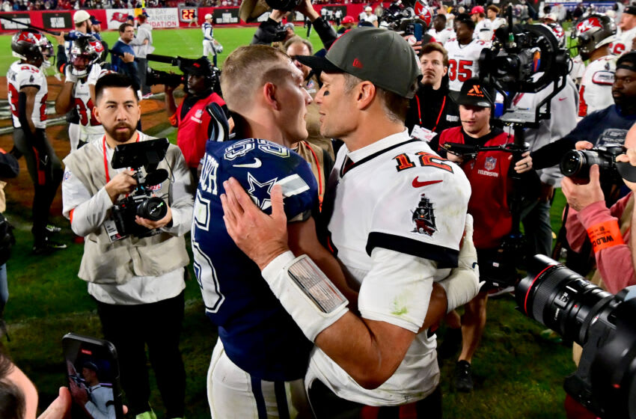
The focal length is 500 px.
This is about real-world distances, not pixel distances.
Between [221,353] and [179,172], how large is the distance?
4.21 ft

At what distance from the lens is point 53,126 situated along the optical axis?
1051cm

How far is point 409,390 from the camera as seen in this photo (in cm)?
164

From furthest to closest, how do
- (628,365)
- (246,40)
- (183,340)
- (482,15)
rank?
(246,40), (482,15), (183,340), (628,365)

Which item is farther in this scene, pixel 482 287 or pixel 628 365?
pixel 482 287

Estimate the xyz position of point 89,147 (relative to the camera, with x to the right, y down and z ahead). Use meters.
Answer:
(-1.27, -0.35, 2.78)

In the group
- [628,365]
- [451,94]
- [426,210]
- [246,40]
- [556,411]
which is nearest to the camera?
[628,365]

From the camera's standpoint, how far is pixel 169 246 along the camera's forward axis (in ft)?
9.16

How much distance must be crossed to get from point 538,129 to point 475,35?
9317 millimetres

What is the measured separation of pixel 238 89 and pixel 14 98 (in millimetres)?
4411

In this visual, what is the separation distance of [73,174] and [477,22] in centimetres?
1478

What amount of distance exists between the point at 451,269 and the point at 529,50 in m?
2.64

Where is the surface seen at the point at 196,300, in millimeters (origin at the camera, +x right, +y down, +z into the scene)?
(-1106, 827, 4555)

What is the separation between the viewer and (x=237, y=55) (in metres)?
2.15

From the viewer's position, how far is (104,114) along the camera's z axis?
2.81 meters

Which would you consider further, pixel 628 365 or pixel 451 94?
pixel 451 94

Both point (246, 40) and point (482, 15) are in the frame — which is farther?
point (246, 40)

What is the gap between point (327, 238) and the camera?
1684 mm

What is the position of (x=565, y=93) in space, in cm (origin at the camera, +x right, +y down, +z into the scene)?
(223, -104, 451)

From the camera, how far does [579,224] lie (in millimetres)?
2631

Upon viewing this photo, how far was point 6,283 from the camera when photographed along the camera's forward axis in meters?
3.46

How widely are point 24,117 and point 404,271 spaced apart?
16.8 ft

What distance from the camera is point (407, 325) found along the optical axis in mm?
1360
